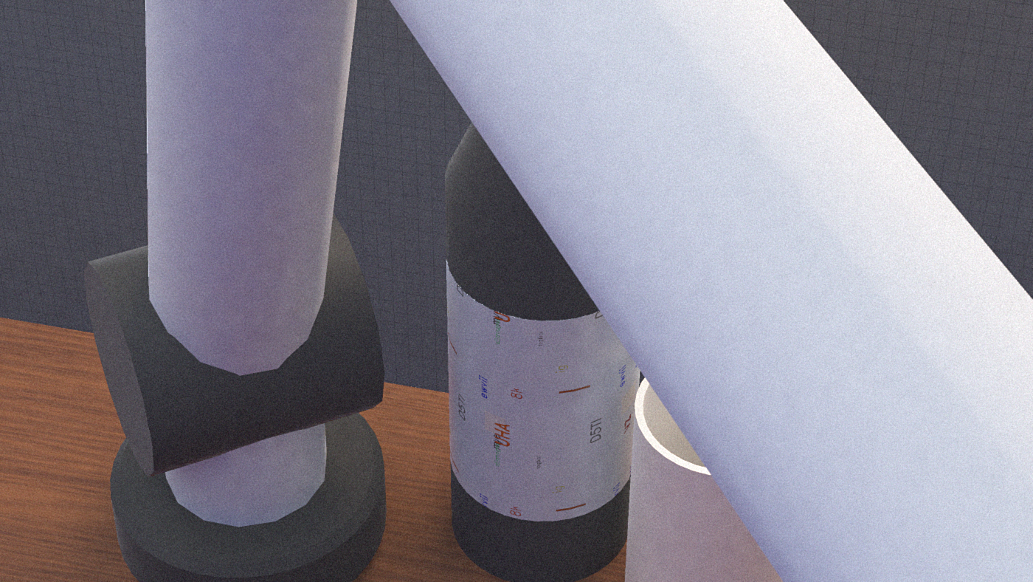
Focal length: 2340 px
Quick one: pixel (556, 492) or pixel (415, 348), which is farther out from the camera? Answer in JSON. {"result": "pixel (415, 348)"}
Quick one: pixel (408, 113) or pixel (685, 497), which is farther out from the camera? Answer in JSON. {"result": "pixel (408, 113)"}
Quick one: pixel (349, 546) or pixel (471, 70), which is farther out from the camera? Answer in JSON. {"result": "pixel (349, 546)"}
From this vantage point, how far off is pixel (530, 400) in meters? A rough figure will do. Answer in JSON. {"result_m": 0.89}
